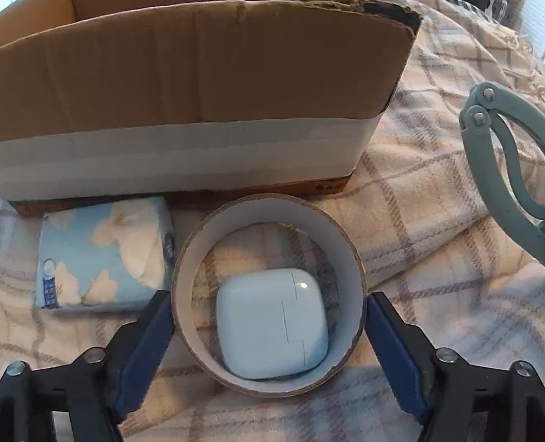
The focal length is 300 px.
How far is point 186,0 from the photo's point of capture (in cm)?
19.6

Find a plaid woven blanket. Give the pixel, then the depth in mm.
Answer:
(450, 225), 140 mm

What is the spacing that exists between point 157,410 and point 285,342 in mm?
68

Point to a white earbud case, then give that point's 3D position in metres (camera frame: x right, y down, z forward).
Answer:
[271, 324], at (-0.001, 0.044, 0.121)

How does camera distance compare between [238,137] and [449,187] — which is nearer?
[238,137]

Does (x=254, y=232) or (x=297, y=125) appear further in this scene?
(x=254, y=232)

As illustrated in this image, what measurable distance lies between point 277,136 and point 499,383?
0.385 ft

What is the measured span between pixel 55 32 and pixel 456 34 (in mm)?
384

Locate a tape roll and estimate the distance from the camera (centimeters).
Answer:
(188, 290), 12.3 centimeters

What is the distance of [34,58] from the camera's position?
0.063m

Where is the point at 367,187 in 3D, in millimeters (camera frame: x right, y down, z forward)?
(52, -18, 158)

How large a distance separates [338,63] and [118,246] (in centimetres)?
11.6

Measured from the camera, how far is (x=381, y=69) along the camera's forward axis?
0.094 m

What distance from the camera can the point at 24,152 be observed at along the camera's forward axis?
0.095 metres

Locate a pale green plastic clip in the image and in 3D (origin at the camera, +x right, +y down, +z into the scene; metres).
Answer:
[522, 186], at (0.111, -0.015, 0.097)

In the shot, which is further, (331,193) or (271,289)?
(331,193)

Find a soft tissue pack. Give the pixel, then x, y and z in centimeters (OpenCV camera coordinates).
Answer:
(103, 253), at (-7.6, 1.5, 11.9)

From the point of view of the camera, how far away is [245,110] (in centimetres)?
10.2

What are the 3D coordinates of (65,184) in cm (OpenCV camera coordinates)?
(-10.0, -1.7, 11.9)

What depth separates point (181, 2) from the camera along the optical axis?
19.6cm

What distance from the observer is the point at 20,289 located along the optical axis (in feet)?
0.403

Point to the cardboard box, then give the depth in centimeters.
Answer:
(164, 89), 8.7 centimeters

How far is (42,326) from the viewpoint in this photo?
0.387 feet
